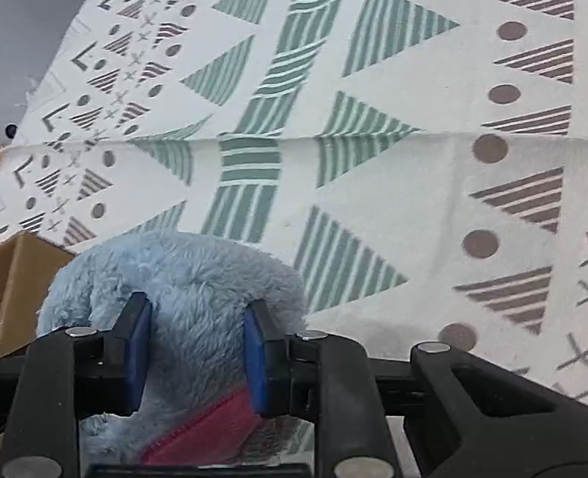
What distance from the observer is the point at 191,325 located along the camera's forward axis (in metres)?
0.132

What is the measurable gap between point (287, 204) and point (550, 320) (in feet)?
0.564

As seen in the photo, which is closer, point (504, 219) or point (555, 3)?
point (504, 219)

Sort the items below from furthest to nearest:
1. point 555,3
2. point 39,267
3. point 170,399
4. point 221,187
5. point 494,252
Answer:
point 221,187, point 39,267, point 555,3, point 494,252, point 170,399

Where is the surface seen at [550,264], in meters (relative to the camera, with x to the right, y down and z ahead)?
(0.117, 0.014, 0.240)

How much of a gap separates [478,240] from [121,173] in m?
0.308

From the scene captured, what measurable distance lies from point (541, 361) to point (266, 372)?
0.170m

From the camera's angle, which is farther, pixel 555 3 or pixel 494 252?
pixel 555 3

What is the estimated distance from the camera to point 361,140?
1.040 ft

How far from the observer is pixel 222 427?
0.437 ft

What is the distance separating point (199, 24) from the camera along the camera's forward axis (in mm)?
496

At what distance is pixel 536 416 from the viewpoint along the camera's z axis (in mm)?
70

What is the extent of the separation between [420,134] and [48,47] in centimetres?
155.7

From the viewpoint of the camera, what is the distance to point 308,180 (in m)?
0.338

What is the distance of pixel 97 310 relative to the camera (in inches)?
5.55

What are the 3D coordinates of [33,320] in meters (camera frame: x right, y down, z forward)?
(-0.151, 0.051, 0.308)

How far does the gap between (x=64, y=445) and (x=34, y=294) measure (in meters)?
0.285

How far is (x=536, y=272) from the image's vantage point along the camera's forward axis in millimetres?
243

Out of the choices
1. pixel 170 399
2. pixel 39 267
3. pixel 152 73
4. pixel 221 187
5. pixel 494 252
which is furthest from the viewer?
pixel 152 73

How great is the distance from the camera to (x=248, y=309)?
0.132 m

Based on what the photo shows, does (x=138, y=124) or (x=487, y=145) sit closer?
(x=487, y=145)

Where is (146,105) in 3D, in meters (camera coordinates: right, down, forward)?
(-0.133, -0.121, 0.492)

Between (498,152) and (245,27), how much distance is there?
270mm
